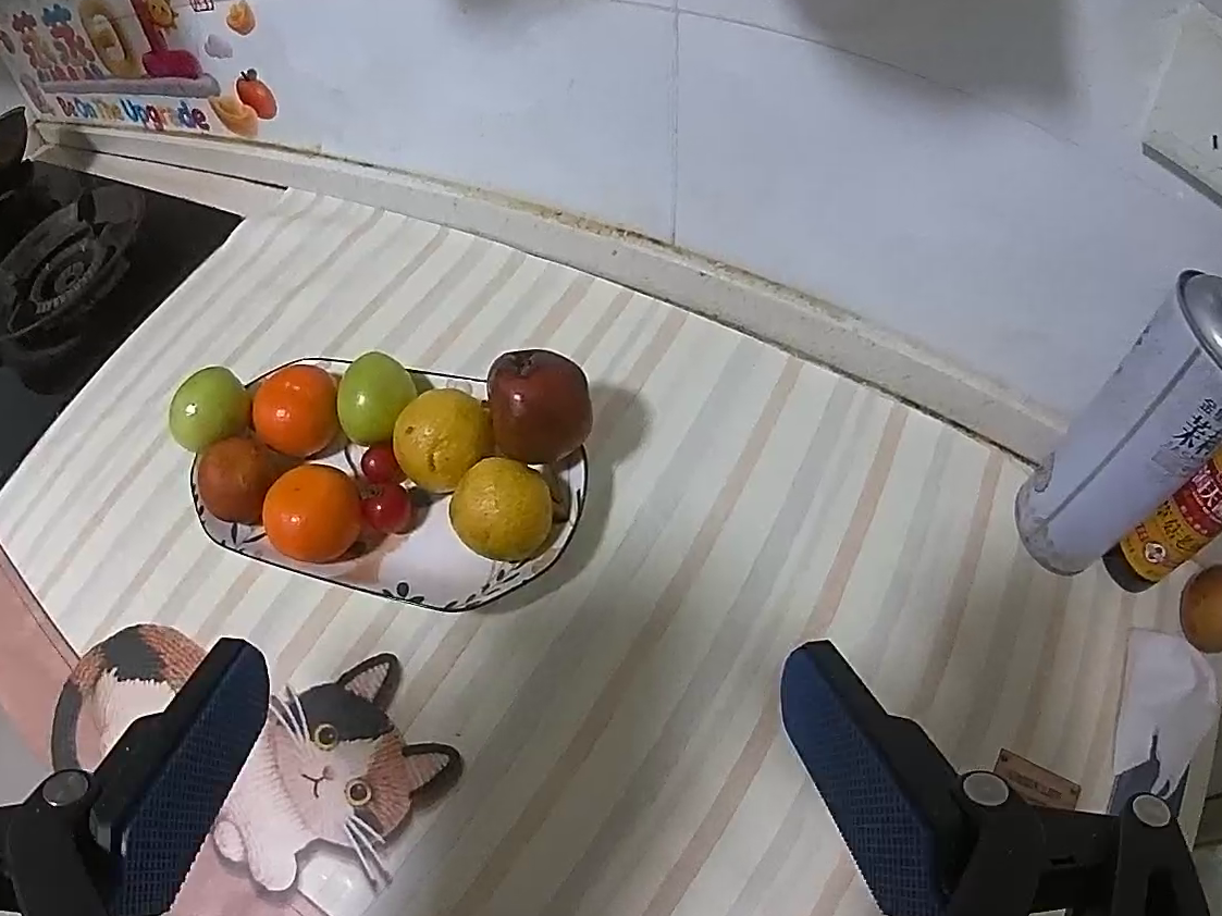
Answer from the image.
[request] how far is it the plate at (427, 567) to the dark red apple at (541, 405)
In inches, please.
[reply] 4.9 inches
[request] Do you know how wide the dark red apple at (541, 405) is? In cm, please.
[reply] 5.7 centimeters
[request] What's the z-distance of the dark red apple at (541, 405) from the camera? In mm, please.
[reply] 366 millimeters
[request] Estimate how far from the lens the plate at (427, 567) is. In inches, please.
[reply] 16.0 inches
